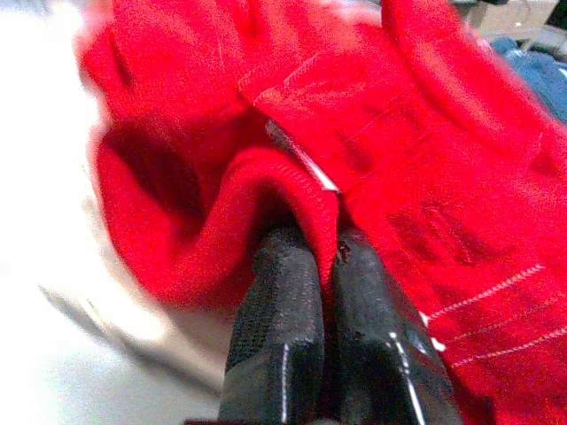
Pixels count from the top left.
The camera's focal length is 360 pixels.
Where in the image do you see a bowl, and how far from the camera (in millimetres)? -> I can't spot any bowl.
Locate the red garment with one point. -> x=425, y=150
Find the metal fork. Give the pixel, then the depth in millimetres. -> I can't answer that: there isn't a metal fork in the photo.
